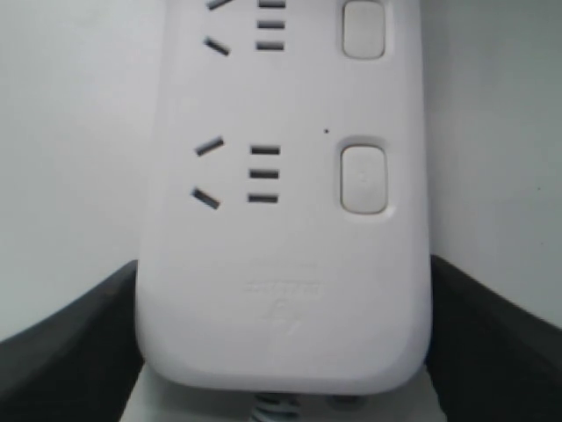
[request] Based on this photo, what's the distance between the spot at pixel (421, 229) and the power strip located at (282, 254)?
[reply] The distance is about 3.4cm.
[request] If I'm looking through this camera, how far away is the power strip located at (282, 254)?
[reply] Looks like 9.8cm.
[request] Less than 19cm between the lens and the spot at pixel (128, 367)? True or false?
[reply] True.
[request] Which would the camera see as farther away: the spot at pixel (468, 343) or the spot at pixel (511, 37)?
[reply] The spot at pixel (511, 37) is the farther one.
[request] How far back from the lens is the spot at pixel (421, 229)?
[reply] I'd say 10.3cm.
